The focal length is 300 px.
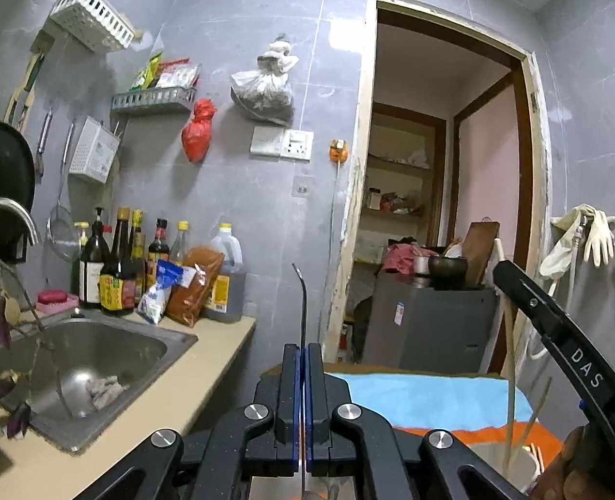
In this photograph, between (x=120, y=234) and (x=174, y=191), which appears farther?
(x=174, y=191)

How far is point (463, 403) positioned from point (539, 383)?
2.451 ft

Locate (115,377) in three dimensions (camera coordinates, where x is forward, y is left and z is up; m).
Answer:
(0.531, 0.441, -0.282)

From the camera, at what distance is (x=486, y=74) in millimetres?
1402

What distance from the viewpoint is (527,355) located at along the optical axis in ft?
2.584

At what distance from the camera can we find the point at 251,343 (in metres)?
0.830

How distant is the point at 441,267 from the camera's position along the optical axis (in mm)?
1376

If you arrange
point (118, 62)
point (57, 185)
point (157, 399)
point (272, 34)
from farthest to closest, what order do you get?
point (272, 34), point (118, 62), point (57, 185), point (157, 399)

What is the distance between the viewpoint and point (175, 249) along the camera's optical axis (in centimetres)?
80.1

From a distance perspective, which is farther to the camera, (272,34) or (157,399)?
(272,34)

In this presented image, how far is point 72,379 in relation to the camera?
1.537 feet

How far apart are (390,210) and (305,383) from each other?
2167 millimetres

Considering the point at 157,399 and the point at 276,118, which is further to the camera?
the point at 276,118

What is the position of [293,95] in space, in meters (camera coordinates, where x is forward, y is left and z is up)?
(0.813, 0.038, 0.467)

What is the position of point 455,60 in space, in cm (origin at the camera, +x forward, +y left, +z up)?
(152.7, -99.8, 130.5)

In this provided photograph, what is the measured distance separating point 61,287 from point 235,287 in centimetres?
50.3

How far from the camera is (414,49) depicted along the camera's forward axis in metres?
1.562

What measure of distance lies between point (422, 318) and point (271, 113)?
0.996m

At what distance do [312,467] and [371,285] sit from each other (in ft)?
6.908

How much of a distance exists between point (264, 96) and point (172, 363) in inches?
26.70

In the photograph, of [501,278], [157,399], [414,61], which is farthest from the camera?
[414,61]

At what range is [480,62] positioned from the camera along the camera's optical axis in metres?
1.438

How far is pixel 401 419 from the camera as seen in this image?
36.9cm
